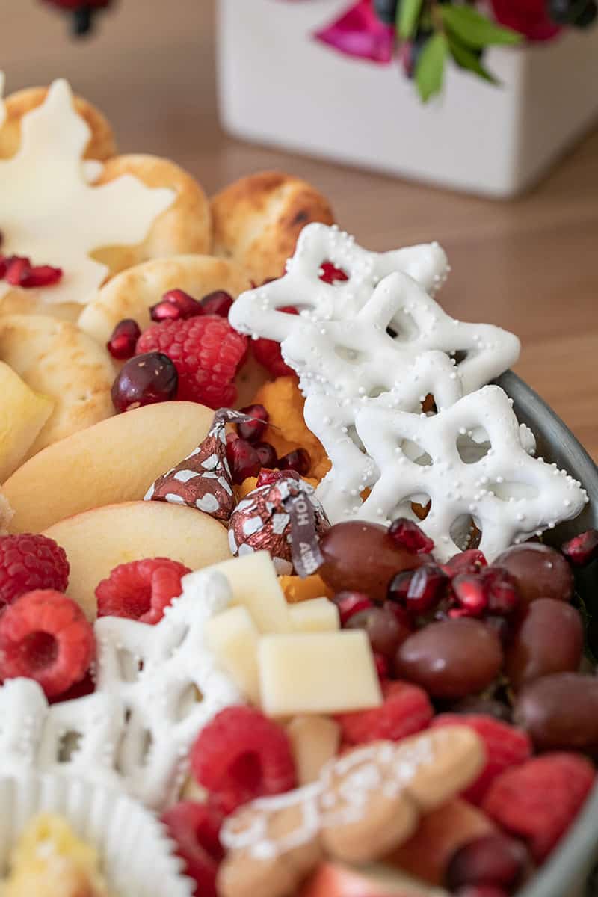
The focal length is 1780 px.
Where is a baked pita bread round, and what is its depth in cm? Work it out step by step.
Pixel: (153, 286)
Opposite edges: (80, 317), (236, 264)
Size in the image = √((236 − 80)² + (317 − 264)²) = 165 px
Real size ≈ 4.0 cm
Depth = focal length × real size ÷ size in the image = 1780 × 4.0 ÷ 165 = 43.2 cm
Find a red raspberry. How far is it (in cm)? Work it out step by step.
Pixel: (242, 758)
Opposite edges: (191, 754), (293, 762)
Size in the image = √((293 − 191)² + (762 − 754)²) = 102 px
Real size ≈ 1.8 cm
Depth = focal length × real size ÷ size in the image = 1780 × 1.8 ÷ 102 = 31.4 cm
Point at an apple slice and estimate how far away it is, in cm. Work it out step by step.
Pixel: (134, 541)
Opposite edges: (67, 552), (223, 526)
Size in the image = √((223 − 67)² + (552 − 526)²) = 158 px
Real size ≈ 3.3 cm
Depth = focal length × real size ÷ size in the image = 1780 × 3.3 ÷ 158 = 37.2 cm
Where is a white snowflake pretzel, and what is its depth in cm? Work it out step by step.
Pixel: (463, 484)
Opposite edges: (358, 434), (580, 507)
Size in the image = √((580 − 358)² + (507 − 434)²) = 234 px
Real size ≈ 4.8 cm
Depth = focal length × real size ÷ size in the image = 1780 × 4.8 ÷ 234 = 36.5 cm
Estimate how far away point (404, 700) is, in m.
0.317
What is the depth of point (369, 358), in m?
0.391
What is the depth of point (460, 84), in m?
0.565
